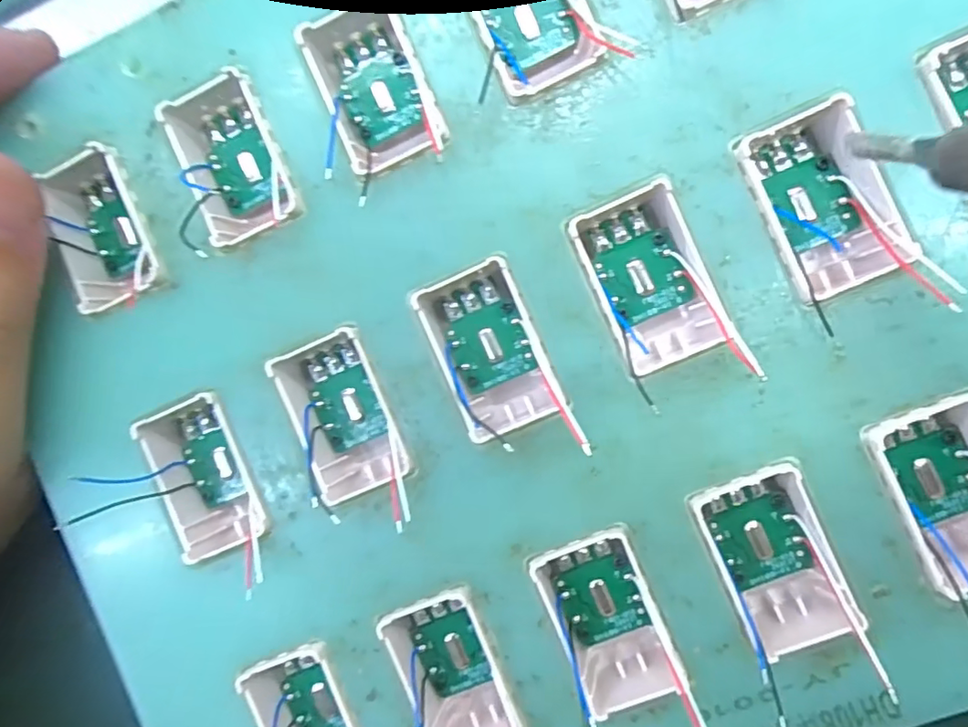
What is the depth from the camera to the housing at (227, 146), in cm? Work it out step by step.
Opposite edges: (197, 87), (260, 233)
Physical size across the line of sight ≈ 3.2 cm
Size in the image = √((260 − 197)² + (233 − 87)²) = 159 px
Focal length ≈ 560 px
Distance from the camera = focal length × physical size ÷ size in the image = 560 × 3.2 ÷ 159 = 11.3 cm
